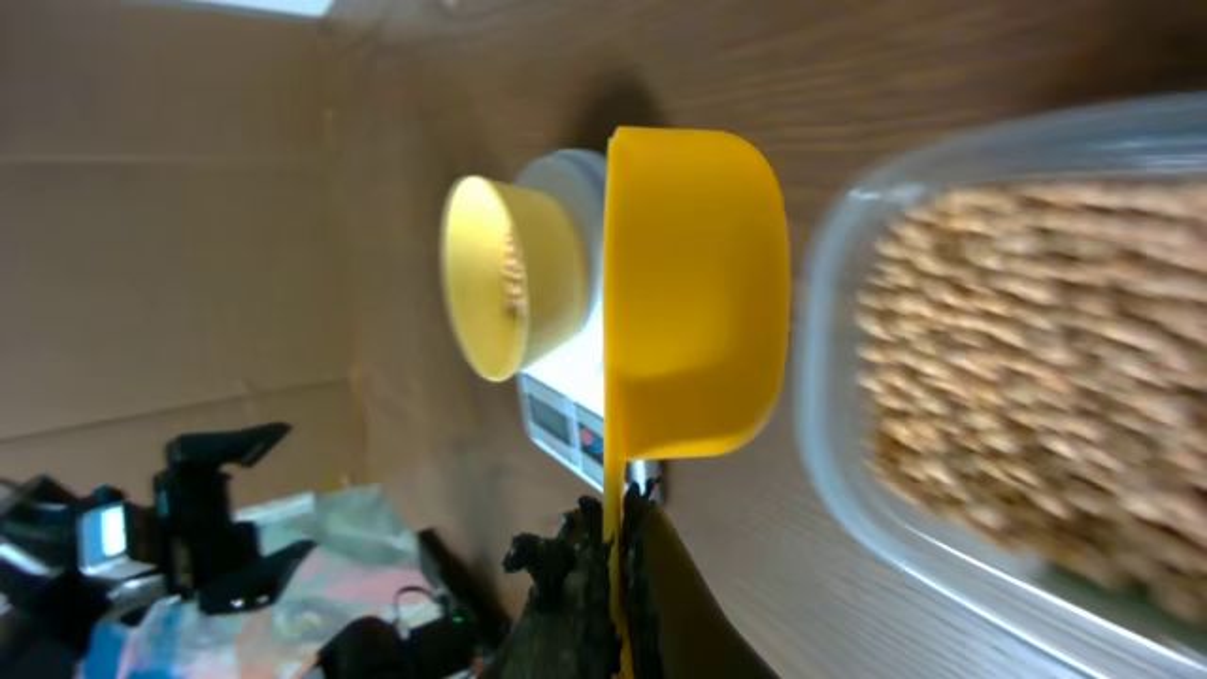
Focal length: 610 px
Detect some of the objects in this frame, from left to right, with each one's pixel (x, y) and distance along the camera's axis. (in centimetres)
- yellow cup: [483, 219], 38.1 cm
- white digital scale: [561, 393], 42.6 cm
- clear plastic container: [1091, 629], 13.8 cm

